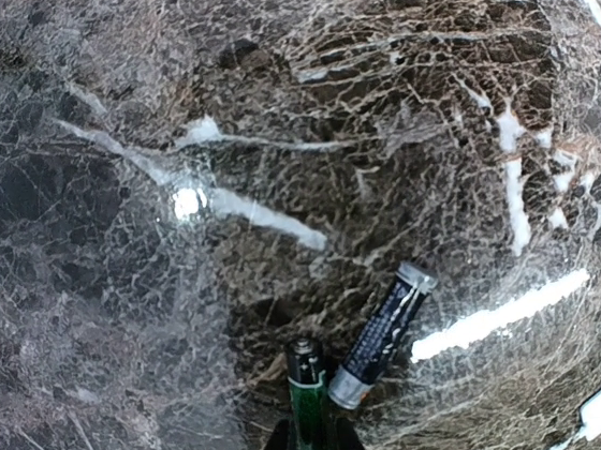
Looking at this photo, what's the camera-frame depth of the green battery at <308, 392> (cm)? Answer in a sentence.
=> In camera coordinates, the green battery at <308, 392> has a depth of 8.8 cm.
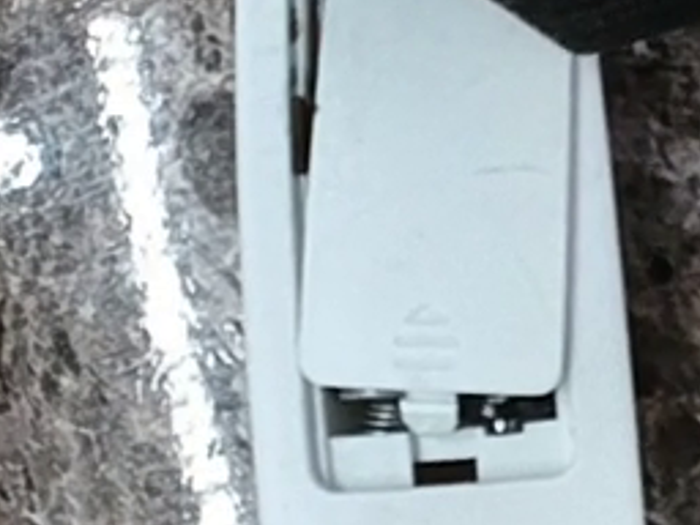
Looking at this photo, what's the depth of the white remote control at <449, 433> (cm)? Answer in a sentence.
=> In camera coordinates, the white remote control at <449, 433> has a depth of 8.2 cm.
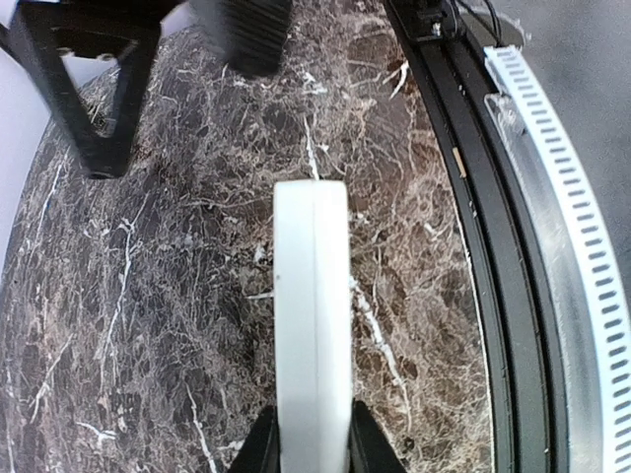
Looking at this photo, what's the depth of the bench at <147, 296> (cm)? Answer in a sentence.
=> In camera coordinates, the bench at <147, 296> has a depth of 31.0 cm.
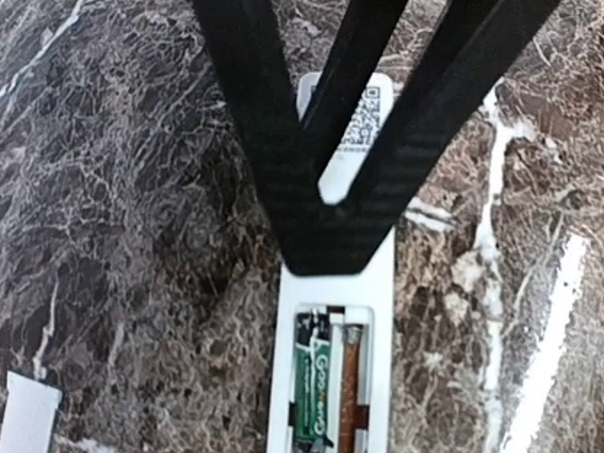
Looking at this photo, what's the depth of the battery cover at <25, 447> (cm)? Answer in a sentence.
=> In camera coordinates, the battery cover at <25, 447> has a depth of 16.1 cm.
